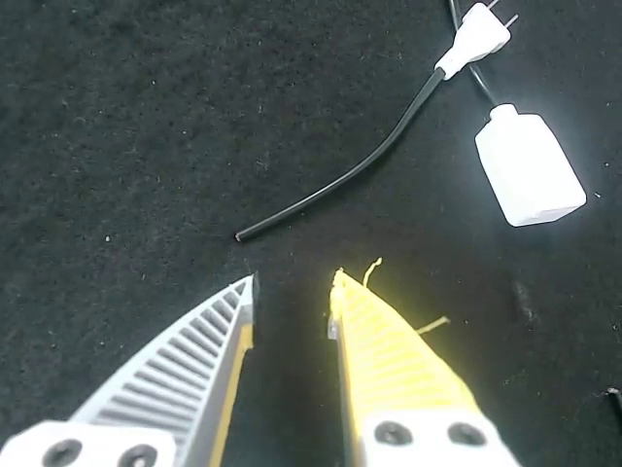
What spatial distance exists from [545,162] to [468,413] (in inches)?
6.16

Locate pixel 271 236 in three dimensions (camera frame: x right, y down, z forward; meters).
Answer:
(-0.011, 0.004, 0.176)

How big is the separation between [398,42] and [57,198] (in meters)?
0.167

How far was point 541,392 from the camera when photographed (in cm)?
19.4

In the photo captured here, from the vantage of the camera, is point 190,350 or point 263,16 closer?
point 190,350

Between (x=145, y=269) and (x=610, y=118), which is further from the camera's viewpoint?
(x=610, y=118)

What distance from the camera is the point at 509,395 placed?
189mm

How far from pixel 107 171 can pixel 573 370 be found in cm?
21.7

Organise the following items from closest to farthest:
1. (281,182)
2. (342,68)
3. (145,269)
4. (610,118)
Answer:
(145,269), (281,182), (342,68), (610,118)

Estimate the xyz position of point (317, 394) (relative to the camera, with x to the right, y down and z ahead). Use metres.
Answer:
(0.007, 0.063, 0.166)

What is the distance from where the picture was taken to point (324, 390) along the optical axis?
167mm

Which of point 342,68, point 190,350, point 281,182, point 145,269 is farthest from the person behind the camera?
point 342,68

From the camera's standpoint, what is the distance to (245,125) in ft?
0.600

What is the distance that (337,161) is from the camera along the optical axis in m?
0.192

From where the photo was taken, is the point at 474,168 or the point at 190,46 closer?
the point at 190,46

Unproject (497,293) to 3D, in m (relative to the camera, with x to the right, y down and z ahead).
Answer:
(0.089, 0.030, 0.199)

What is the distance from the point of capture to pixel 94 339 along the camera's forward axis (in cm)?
15.0

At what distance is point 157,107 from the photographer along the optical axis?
0.174 metres

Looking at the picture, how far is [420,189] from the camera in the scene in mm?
201

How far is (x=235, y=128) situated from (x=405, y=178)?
0.079 m

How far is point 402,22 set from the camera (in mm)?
221

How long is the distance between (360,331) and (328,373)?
0.075 m

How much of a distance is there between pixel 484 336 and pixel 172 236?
137 mm
